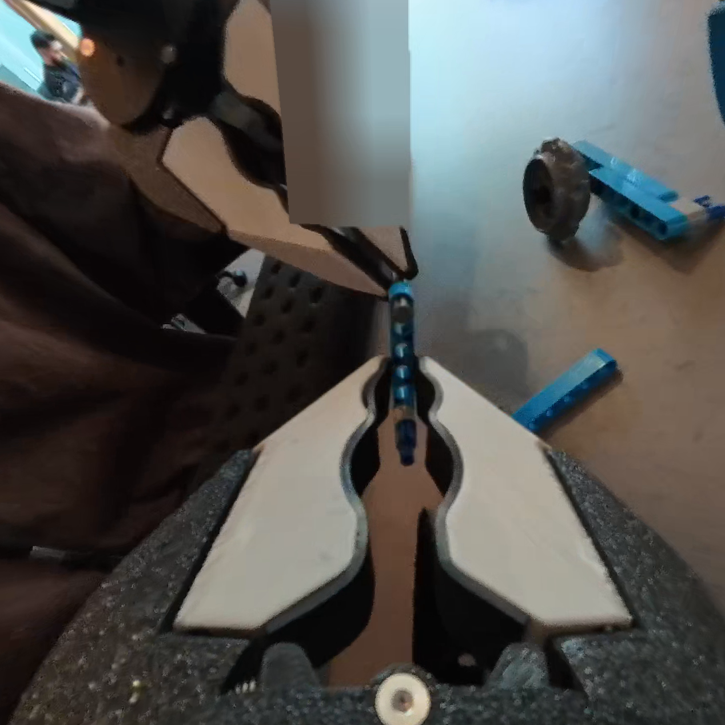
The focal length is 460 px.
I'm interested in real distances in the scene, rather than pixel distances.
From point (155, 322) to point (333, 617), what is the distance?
15.36 inches

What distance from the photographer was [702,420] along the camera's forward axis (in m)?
0.131

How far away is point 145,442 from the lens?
36.0 cm

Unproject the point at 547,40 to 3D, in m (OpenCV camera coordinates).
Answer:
(0.118, -0.197, 0.300)

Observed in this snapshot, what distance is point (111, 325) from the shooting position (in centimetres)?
37.6

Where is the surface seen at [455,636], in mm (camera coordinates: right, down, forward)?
(16, 46, 70)

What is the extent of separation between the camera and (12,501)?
27.6 centimetres

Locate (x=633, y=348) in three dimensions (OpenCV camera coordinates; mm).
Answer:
(99, -4, 158)

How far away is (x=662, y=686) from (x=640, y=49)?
0.295m

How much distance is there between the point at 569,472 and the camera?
0.084 meters

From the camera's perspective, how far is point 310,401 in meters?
0.230

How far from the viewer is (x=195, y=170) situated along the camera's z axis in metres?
0.182

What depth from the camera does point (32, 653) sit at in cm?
25.2

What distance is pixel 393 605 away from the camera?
0.165m
